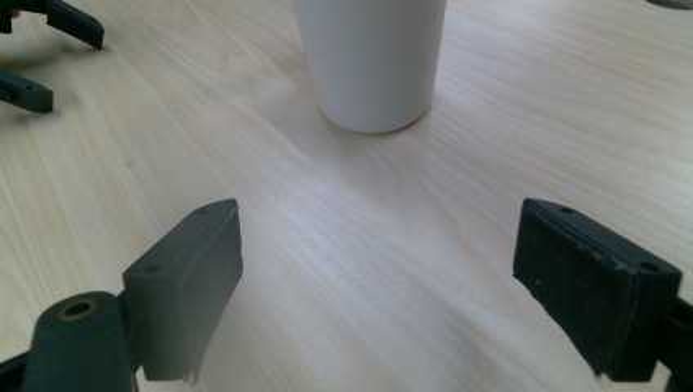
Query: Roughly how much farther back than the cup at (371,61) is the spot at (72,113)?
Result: 9 cm
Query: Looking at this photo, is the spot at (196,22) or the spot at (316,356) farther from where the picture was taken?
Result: The spot at (196,22)
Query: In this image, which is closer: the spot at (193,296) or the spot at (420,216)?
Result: The spot at (193,296)
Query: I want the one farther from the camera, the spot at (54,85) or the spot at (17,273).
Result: The spot at (54,85)
